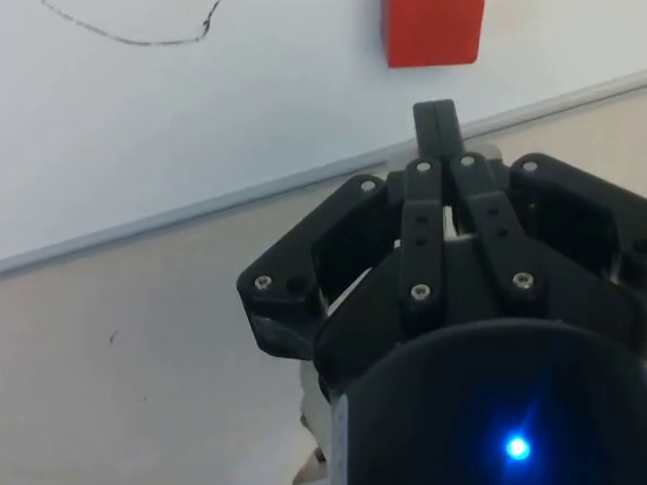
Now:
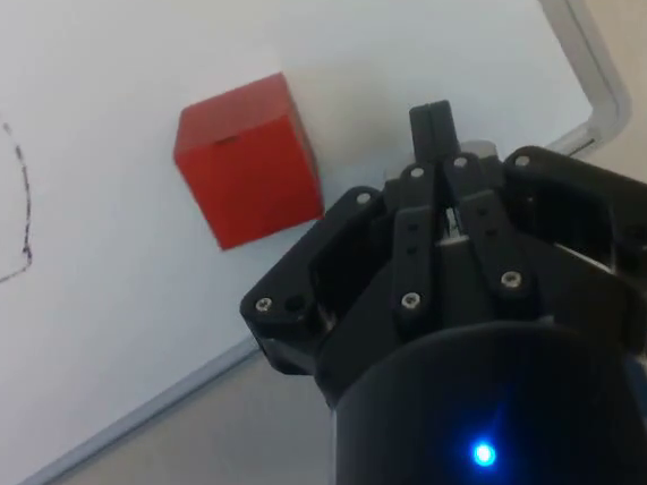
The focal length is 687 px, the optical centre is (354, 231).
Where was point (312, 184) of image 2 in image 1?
[478, 34]
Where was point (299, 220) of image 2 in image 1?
[457, 62]
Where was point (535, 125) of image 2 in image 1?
[630, 52]
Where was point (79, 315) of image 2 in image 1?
[220, 96]
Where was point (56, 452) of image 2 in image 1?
[142, 211]
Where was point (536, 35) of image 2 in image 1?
out of view
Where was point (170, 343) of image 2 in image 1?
[278, 145]
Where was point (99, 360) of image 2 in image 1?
[216, 141]
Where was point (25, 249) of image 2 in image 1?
[206, 22]
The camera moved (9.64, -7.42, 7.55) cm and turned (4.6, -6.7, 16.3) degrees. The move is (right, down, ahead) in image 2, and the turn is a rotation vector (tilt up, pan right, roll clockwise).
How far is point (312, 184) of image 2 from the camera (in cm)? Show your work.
Same point in image 1: (478, 34)
Lens distortion: small
With the camera's turn undone = (478, 34) rotated by (-4.6, 6.7, -16.3) degrees = (505, 50)
Shift in x = 505 - 312 = 193 px
Pixels from centre = 505 - 354 = 151 px
Depth = (focal length * move right - pixels from centre * move ahead) / shift = (687 * 9.64 - 151 * 7.55) / 193 = (6622.68 - 1140.05) / 193 = 5482.63 / 193 = 28.4 cm
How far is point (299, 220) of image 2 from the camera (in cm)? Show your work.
Same point in image 1: (457, 62)
Lens distortion: small
With the camera's turn undone = (457, 62) rotated by (-4.6, 6.7, -16.3) degrees = (493, 83)
Shift in x = 493 - 299 = 194 px
Pixels from centre = 493 - 354 = 139 px
Depth = (focal length * move right - pixels from centre * move ahead) / shift = (687 * 9.64 - 139 * 7.55) / 194 = (6622.68 - 1049.45) / 194 = 5573.23 / 194 = 28.7 cm
